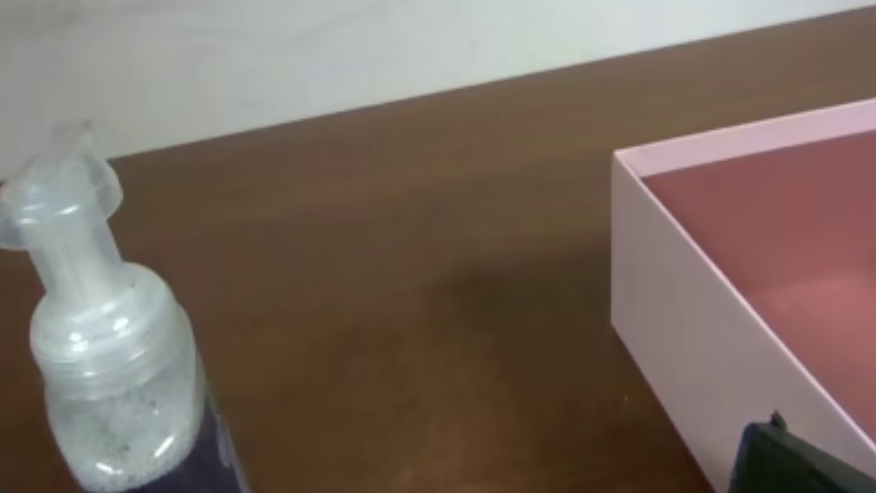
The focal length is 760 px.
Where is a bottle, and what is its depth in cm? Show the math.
Location: (140, 431)
Edges: (47, 412), (198, 358)
Size in pixels = √((198 - 47)² + (412 - 358)²) = 160 px
Actual size ≈ 4.2 cm
Distance = focal length × actual size / size in pixels = 760 × 4.2 / 160 = 19.9 cm
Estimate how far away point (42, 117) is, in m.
0.614
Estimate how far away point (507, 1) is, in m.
0.612
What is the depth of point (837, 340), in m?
0.326
